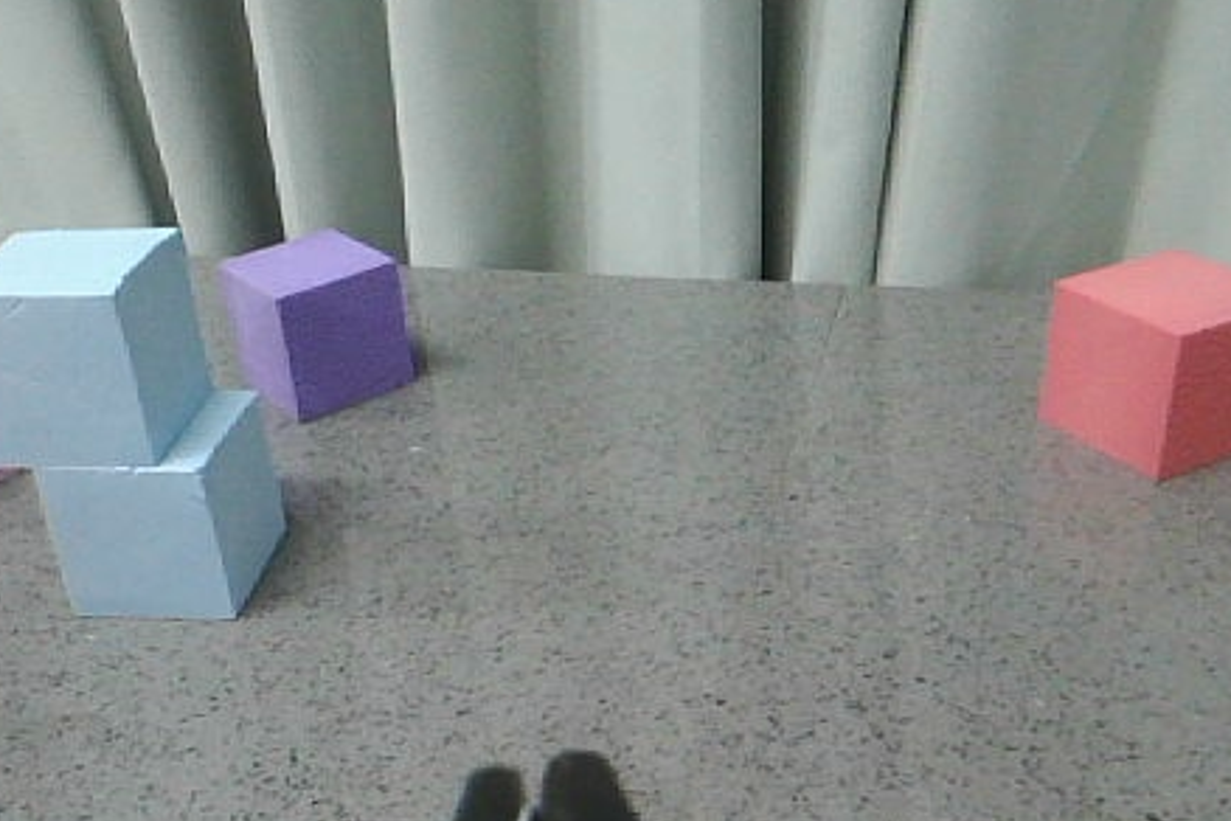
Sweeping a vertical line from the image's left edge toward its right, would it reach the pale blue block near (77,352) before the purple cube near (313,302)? Yes.
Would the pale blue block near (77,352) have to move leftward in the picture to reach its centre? No.
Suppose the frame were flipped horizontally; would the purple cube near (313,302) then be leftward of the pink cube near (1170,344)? No.
